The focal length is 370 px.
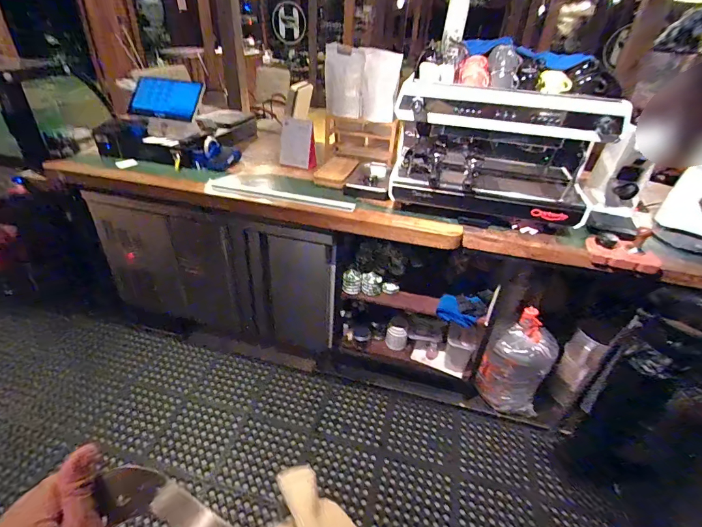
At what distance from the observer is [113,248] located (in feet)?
6.124

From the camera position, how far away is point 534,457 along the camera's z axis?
165.2 centimetres

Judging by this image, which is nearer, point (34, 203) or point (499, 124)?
point (499, 124)

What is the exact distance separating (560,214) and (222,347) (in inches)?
64.88

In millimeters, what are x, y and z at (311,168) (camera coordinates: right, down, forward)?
(-191, -455, 1777)

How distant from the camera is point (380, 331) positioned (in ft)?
6.161

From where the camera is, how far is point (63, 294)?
7.062 feet

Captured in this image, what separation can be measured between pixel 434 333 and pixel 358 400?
0.493 meters

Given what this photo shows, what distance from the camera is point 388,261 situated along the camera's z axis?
1.780m

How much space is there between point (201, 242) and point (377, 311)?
0.928 metres

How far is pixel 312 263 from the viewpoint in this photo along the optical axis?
66.13 inches

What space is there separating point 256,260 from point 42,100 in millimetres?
1356

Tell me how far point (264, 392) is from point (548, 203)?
1.471 meters

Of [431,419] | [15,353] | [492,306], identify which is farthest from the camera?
[15,353]

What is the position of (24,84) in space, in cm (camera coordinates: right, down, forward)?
(-155.8, -85.3, 176.2)

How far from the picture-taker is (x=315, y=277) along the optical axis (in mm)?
1713

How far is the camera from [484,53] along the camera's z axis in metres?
1.241

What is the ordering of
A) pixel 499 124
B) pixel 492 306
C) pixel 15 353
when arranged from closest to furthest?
pixel 499 124 < pixel 492 306 < pixel 15 353

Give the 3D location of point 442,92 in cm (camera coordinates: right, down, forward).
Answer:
(33.8, -62.9, 136.0)

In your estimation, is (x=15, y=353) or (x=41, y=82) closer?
(x=41, y=82)

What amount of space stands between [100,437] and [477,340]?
168.4cm

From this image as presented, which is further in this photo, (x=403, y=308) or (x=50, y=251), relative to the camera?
(x=50, y=251)

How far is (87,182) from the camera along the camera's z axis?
168.7 centimetres
